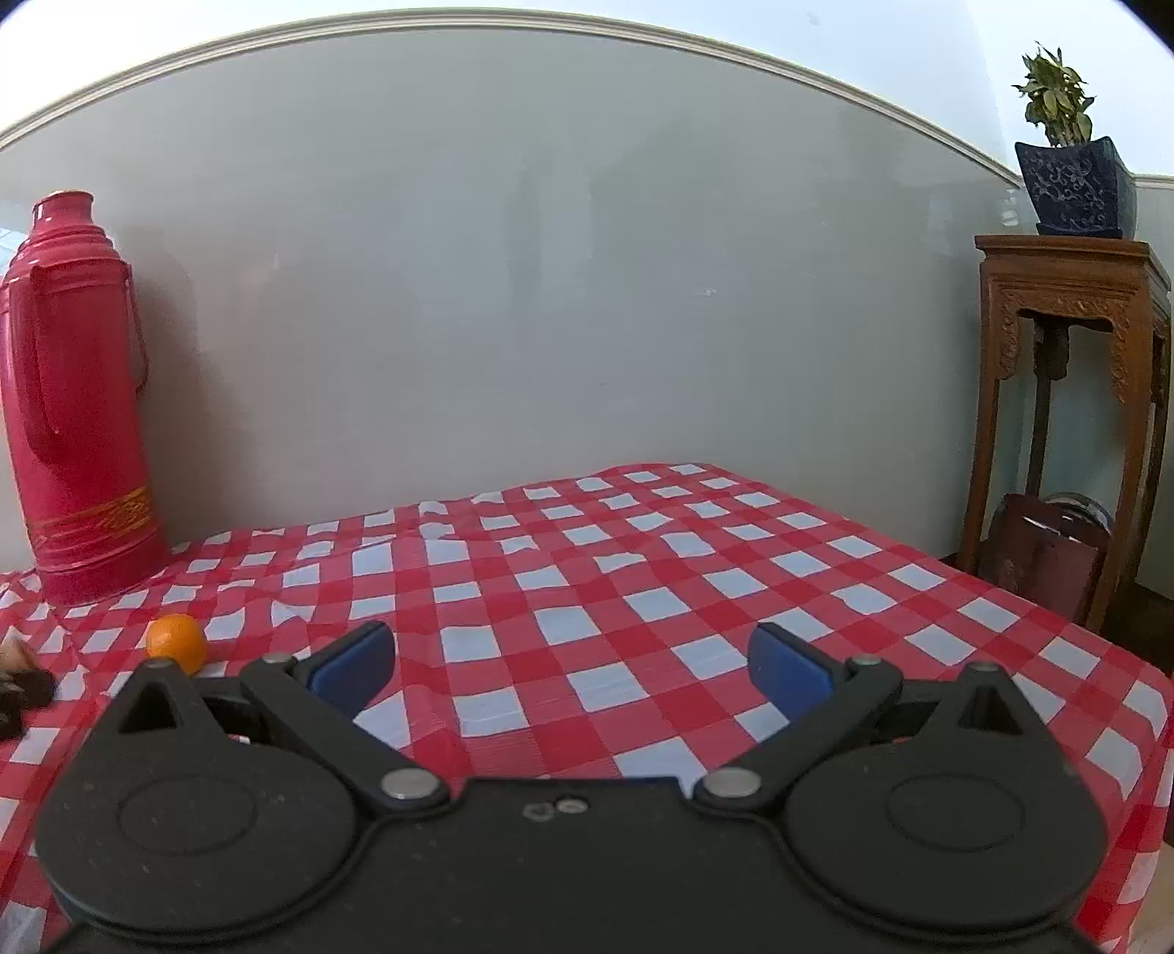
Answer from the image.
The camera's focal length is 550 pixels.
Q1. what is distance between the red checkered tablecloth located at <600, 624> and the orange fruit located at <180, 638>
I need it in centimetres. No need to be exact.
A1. 24

